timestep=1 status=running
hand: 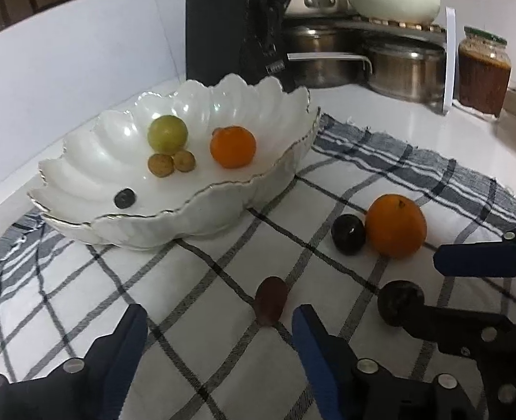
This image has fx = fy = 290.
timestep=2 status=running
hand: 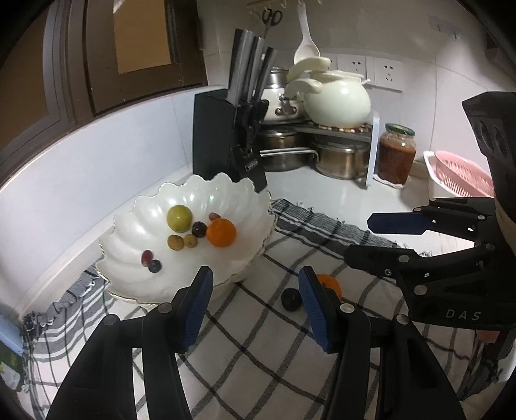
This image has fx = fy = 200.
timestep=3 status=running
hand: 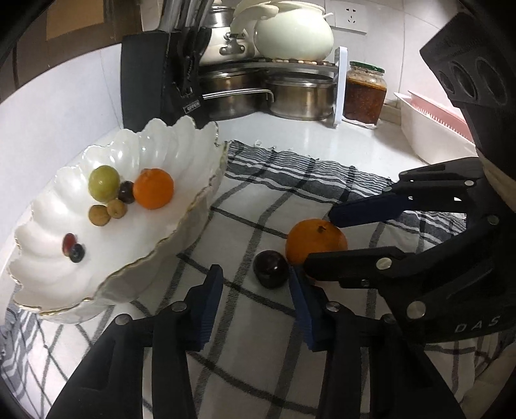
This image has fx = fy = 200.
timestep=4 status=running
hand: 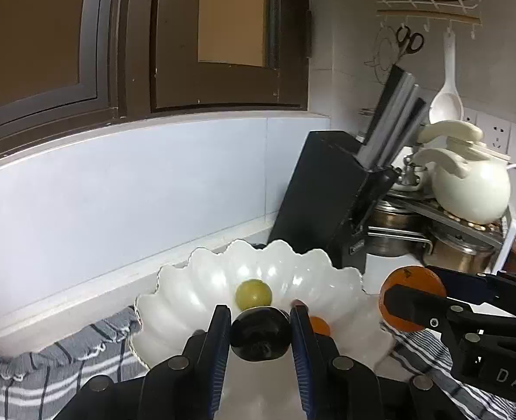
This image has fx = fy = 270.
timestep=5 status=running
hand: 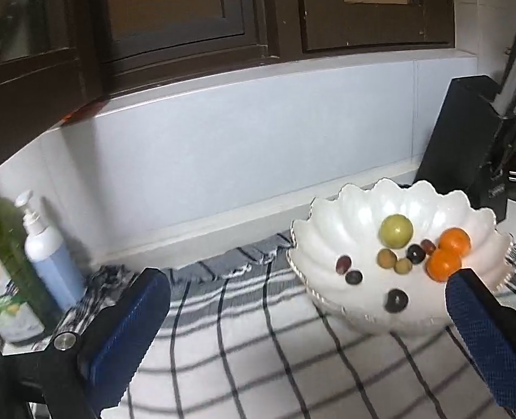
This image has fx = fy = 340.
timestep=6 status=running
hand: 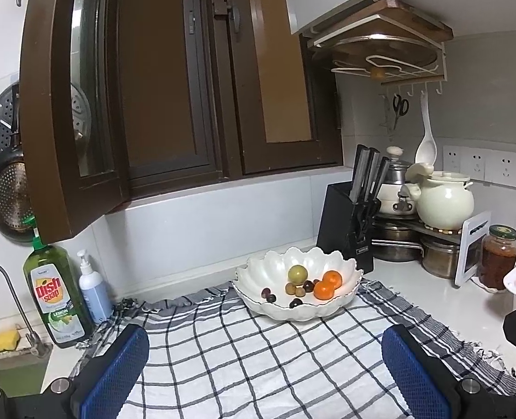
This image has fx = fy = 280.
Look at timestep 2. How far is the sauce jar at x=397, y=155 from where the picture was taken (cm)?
about 36.6cm
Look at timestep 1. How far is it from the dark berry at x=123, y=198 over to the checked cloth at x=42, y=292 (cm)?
about 12.0cm
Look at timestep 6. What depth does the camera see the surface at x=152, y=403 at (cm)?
about 33.7cm
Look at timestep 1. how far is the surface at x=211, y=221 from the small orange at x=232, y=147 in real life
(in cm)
about 11.0cm
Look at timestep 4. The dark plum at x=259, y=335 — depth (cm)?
about 10.6cm
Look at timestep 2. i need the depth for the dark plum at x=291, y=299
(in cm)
about 21.0cm
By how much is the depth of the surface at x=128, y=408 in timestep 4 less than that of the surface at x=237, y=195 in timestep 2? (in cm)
29.4cm
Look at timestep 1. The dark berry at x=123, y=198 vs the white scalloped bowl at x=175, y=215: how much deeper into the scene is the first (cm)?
about 9.5cm
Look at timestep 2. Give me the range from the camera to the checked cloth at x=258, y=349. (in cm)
about 18.3cm
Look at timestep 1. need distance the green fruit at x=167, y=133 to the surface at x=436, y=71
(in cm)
about 42.4cm
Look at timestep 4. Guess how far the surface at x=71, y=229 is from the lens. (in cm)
about 28.0cm
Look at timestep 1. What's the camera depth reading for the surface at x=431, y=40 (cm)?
about 31.3cm
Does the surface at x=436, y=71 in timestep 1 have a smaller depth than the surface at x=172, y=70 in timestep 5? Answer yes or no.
yes
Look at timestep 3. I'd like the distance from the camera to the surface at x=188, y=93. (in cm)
about 25.2cm
